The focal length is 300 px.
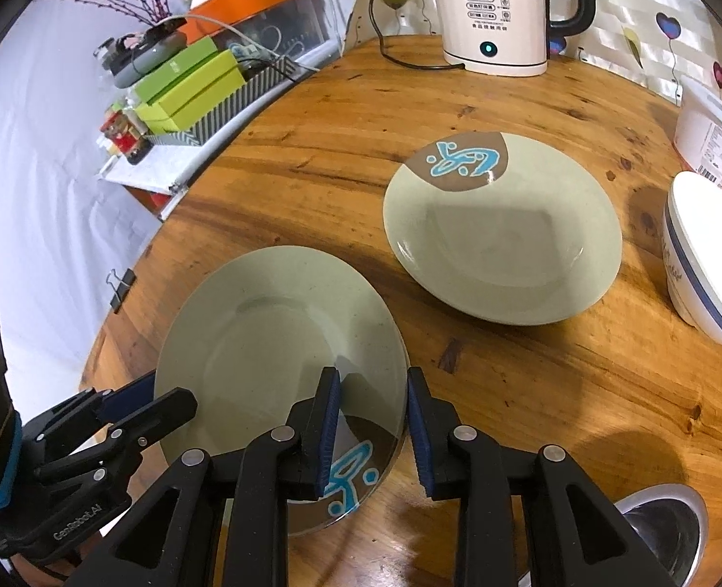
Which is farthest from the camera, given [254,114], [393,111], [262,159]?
[254,114]

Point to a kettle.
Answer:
(498, 19)

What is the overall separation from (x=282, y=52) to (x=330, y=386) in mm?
616

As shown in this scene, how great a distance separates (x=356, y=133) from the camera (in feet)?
0.826

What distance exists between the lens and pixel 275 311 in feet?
0.505

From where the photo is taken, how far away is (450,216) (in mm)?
171

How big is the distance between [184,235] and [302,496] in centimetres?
28.1

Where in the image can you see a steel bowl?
(669, 518)

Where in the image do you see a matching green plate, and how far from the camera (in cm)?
(502,242), 15.6 cm

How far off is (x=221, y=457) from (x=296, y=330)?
82mm

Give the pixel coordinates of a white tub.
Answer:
(712, 134)

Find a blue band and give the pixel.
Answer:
[686, 264]

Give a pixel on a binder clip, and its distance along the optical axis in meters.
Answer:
[121, 287], 0.264 meters

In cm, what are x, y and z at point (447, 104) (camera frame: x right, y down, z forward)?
(8.4, -18.7, 24.2)

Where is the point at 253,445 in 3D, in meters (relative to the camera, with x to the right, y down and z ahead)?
(-0.030, 0.042, 0.071)

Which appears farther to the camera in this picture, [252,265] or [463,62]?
[463,62]

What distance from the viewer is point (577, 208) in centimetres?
14.5

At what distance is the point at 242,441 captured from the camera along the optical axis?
0.437 feet

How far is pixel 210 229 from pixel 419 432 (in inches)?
9.89

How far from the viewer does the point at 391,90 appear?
0.916ft

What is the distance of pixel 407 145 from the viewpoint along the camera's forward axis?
225 mm

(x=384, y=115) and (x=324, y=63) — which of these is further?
(x=324, y=63)

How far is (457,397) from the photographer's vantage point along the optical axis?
0.442ft
